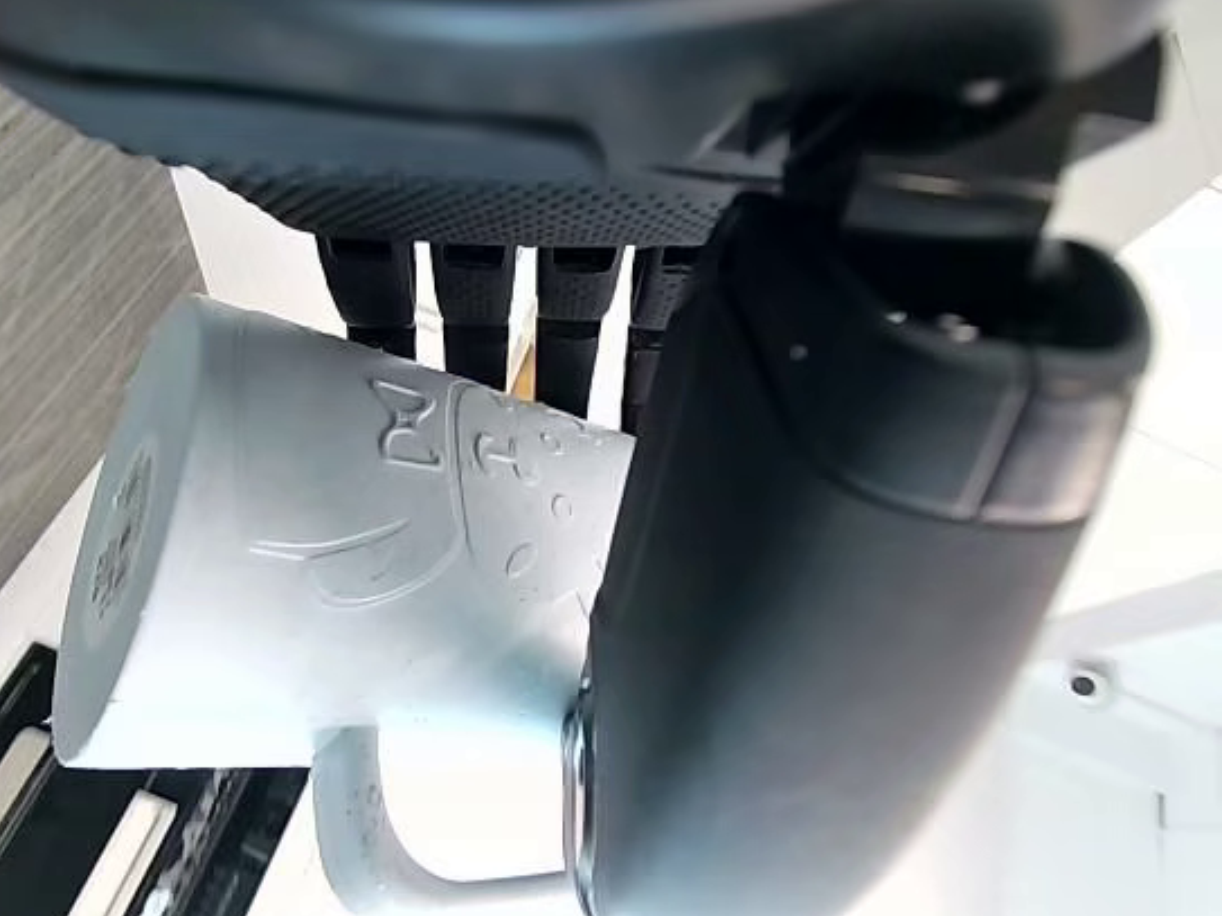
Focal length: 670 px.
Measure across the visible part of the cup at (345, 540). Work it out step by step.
Actual size: about 5.8 cm
Edge pixels: (293, 766), (389, 356)
Apparent size = sqrt((389 - 293)^2 + (766 - 356)^2) = 421 px
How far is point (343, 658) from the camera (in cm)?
8.5
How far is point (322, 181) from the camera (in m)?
0.080
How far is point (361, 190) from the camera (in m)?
0.082
